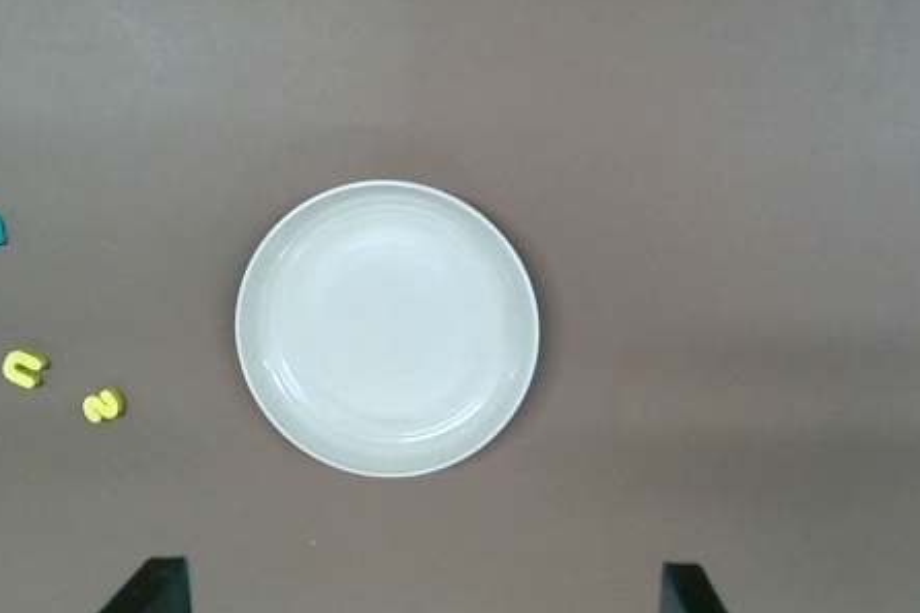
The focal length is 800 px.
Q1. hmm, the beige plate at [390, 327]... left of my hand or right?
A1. Left

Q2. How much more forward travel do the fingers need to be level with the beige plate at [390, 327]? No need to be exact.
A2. 15 inches

